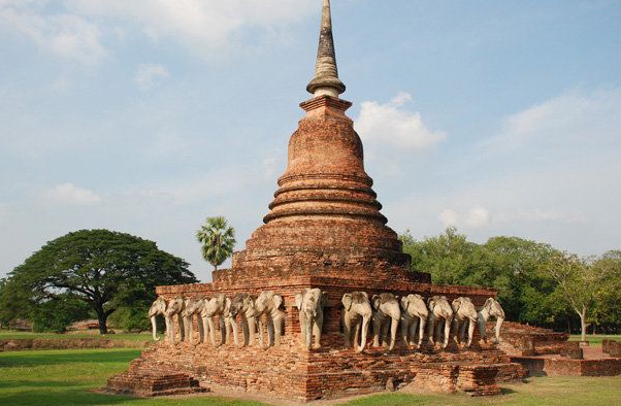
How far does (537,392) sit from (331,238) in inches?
254

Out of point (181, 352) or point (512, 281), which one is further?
point (512, 281)

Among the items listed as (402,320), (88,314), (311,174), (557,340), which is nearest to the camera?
(402,320)

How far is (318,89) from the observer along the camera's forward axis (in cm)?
1895

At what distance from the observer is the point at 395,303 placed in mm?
13381

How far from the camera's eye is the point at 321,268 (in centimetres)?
1359

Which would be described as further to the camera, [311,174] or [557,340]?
[557,340]

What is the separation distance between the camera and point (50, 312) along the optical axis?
4250 cm

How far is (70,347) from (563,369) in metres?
27.5

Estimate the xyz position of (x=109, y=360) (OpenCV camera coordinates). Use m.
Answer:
(-8.52, 6.68, 23.69)

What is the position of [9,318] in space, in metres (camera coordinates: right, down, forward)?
(-22.90, 8.83, 42.41)

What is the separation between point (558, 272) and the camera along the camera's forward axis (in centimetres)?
4219

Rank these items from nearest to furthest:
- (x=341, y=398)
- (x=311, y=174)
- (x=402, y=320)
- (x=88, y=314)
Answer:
(x=341, y=398)
(x=402, y=320)
(x=311, y=174)
(x=88, y=314)

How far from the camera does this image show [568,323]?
54.9m

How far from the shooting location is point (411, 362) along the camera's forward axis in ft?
45.2

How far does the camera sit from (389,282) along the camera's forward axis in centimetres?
1409

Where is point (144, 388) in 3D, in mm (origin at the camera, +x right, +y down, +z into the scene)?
(-3662, 4117, 12349)

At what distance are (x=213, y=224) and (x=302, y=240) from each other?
29.5 m

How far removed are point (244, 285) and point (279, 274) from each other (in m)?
0.96

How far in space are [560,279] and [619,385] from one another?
97.8ft

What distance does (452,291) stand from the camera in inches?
619

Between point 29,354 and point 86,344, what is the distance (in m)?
7.21

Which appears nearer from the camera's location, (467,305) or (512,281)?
(467,305)
